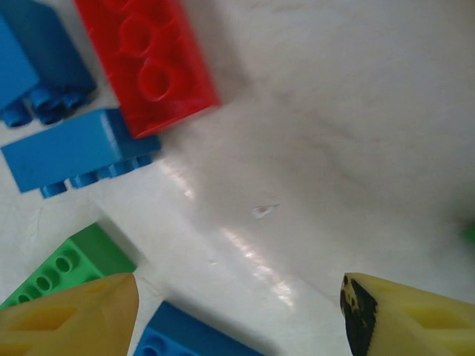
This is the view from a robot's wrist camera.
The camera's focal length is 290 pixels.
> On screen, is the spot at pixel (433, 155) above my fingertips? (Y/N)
Y
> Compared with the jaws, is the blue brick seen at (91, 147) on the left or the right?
Left
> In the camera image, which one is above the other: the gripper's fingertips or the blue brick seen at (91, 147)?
The blue brick seen at (91, 147)
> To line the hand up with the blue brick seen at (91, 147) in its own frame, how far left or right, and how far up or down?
5.1 cm left / 3.7 cm up
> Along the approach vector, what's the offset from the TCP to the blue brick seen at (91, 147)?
2.8 cm
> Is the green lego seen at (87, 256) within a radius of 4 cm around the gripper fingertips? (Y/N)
N
